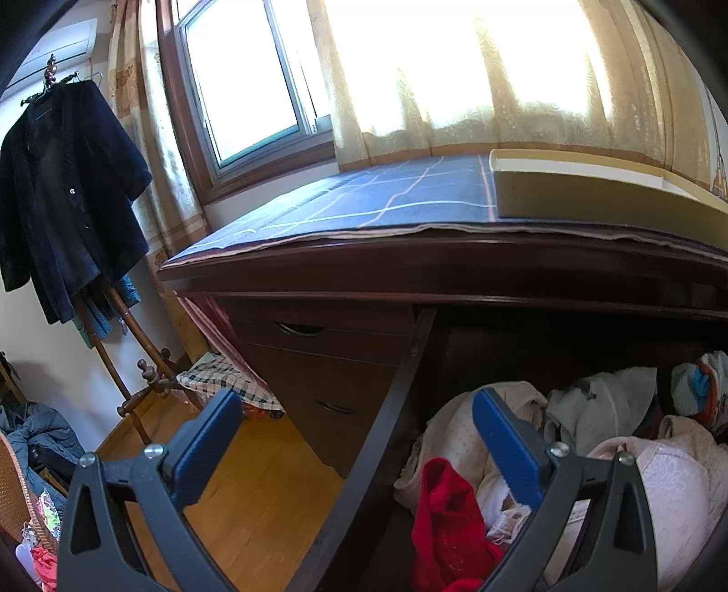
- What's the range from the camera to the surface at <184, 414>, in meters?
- 1.105 m
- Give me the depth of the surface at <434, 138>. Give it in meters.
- 0.587 m
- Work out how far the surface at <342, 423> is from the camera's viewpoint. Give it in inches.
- 18.3 in
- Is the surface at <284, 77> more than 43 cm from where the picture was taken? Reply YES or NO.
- YES
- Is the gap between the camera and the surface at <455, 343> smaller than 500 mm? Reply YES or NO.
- YES
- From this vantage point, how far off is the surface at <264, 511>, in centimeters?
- 64.8 cm
